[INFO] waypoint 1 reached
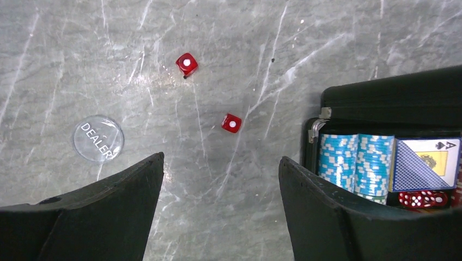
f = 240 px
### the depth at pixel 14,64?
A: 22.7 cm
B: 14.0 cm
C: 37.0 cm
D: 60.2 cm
A

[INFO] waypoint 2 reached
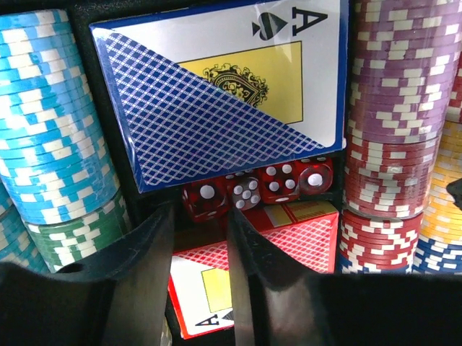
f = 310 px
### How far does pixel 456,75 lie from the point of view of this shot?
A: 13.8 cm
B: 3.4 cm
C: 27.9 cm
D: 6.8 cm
A

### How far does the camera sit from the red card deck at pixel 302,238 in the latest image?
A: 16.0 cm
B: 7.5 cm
A

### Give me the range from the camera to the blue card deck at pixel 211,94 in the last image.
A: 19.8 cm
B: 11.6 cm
B

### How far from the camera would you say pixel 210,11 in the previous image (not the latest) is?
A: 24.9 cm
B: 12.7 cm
A

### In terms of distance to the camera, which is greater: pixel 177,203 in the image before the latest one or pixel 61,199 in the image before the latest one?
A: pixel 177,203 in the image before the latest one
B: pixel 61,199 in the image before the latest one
A

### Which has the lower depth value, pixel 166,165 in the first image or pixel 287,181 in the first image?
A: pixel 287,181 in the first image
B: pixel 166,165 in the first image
A

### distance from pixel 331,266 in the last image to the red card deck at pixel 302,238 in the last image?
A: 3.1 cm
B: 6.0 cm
A

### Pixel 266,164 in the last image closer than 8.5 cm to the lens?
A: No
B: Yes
A

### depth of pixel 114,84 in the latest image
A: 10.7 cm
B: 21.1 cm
A

